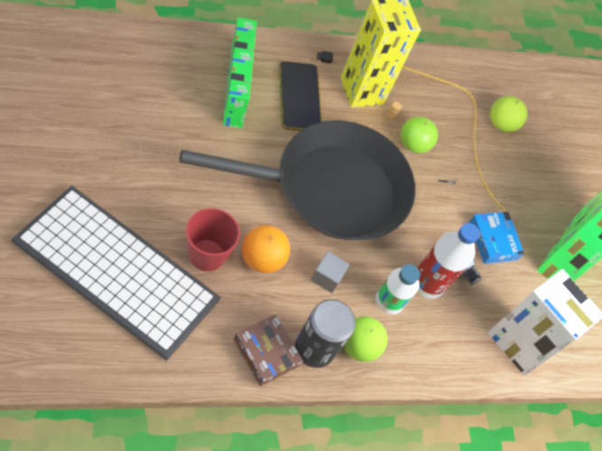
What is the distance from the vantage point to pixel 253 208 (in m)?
1.368

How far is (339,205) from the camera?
4.602 ft

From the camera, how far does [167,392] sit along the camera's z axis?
1.187 m

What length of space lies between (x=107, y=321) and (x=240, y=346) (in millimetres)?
201

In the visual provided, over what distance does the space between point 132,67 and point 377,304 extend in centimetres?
60.5

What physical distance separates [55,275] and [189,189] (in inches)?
10.30

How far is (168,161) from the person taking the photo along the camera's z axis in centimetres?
137.6

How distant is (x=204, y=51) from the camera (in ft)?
4.944

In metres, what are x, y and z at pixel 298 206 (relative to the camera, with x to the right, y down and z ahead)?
(-0.004, -0.033, 1.384)

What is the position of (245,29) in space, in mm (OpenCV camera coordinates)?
(-97, -346, 1440)

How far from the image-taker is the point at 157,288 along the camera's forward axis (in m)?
1.243

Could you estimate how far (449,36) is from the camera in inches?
100.24

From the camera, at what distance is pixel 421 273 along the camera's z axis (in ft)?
4.345

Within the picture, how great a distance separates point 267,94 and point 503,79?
495 millimetres

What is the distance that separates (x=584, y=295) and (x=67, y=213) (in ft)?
2.628

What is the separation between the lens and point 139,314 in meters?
1.220

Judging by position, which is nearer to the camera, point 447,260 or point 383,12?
point 447,260

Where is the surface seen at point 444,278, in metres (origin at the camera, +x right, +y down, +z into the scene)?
(0.228, 0.085, 1.290)

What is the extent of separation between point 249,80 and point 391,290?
0.434 metres
